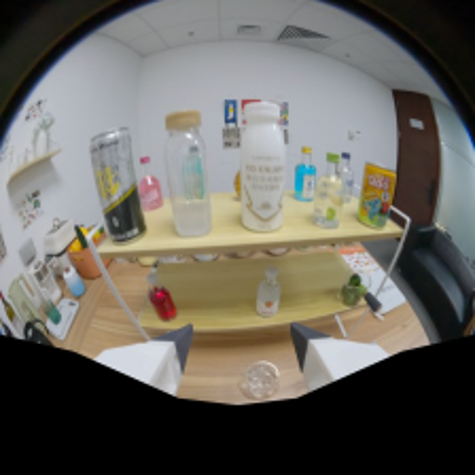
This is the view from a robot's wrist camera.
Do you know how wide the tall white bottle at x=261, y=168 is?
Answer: 0.048 m
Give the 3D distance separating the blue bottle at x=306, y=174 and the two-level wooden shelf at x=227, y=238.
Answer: 0.186 m
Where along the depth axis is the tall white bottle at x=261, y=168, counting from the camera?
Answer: 0.181 m
